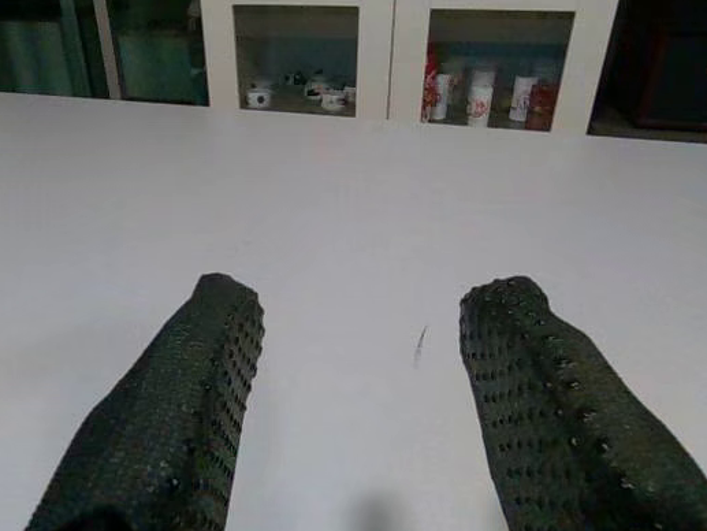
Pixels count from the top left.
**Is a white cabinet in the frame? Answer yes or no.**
yes

